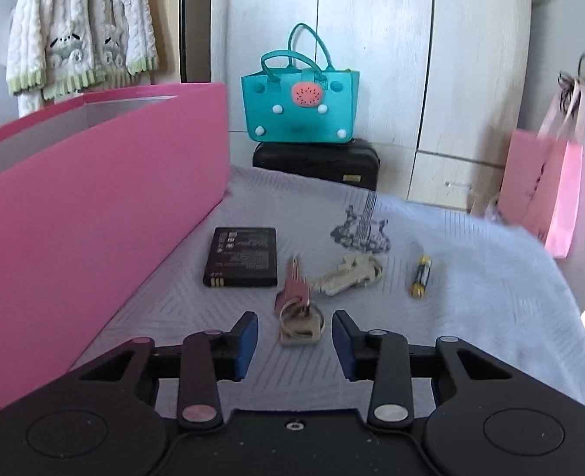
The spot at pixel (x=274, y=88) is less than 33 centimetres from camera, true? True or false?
False
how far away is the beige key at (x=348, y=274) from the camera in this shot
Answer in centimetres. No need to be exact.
About 21 centimetres.
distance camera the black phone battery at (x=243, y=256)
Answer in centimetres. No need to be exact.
22 centimetres.
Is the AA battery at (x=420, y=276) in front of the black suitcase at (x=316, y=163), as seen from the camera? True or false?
True
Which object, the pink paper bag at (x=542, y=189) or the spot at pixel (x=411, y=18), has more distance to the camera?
The spot at pixel (x=411, y=18) is further away.
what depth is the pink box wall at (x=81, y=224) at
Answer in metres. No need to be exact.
Roughly 0.13 metres from the viewpoint.
